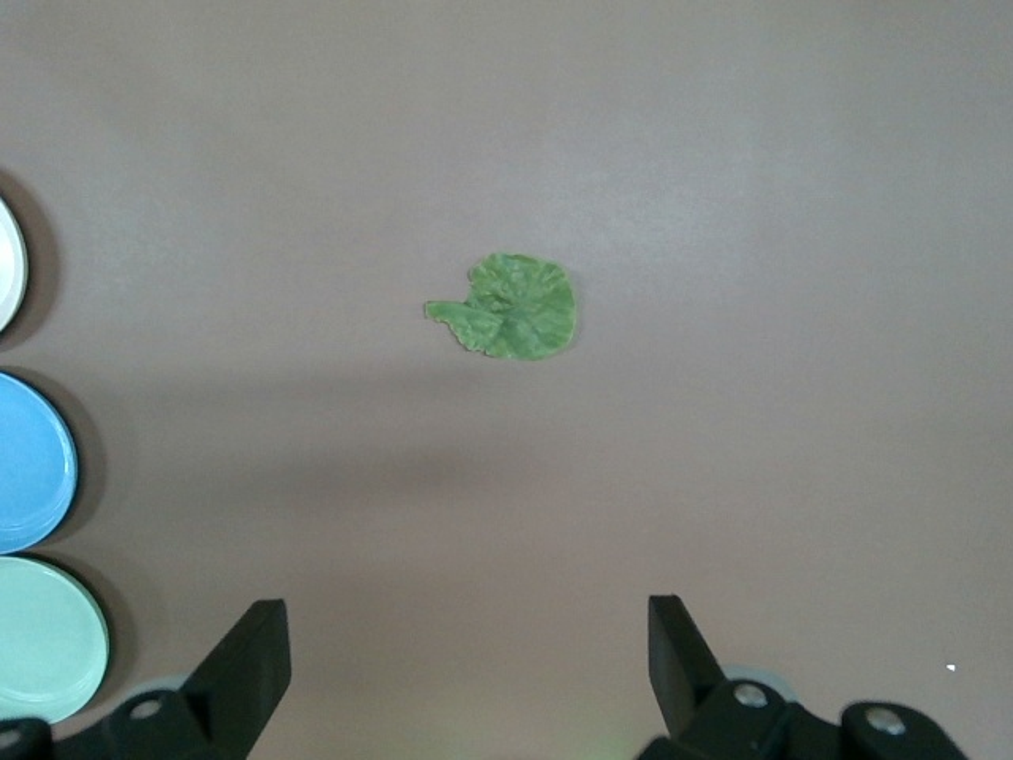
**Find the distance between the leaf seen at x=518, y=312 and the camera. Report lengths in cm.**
60.2 centimetres.

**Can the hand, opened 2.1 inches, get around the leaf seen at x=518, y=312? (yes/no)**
No.

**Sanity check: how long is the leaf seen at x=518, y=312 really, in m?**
0.146 metres.

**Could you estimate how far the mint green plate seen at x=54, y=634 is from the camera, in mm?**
662 millimetres.

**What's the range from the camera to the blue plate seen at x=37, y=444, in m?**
0.633 metres.

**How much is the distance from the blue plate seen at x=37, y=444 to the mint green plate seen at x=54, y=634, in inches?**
8.3 inches.

